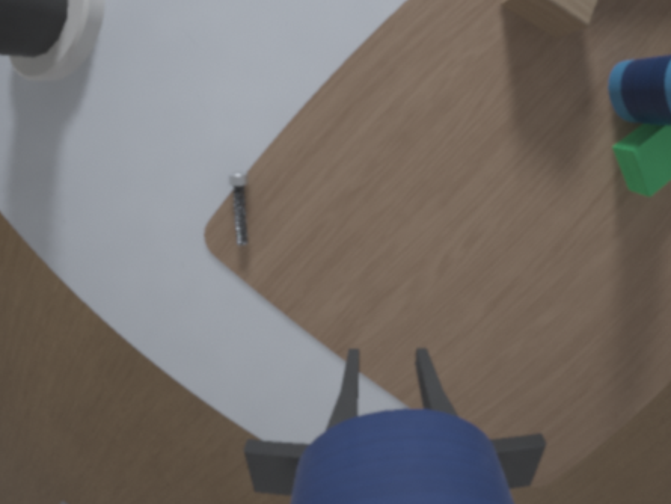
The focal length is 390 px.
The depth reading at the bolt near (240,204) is 23.6 centimeters.
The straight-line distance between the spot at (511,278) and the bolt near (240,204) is 18.8 centimeters.
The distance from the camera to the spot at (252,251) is 25.5 centimeters.
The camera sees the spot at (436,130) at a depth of 22.3 centimeters.
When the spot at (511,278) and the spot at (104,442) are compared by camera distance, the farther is the spot at (104,442).
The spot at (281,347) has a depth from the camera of 28.1 centimeters.
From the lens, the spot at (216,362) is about 29.0 centimeters away.
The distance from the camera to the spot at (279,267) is 25.8 centimeters.
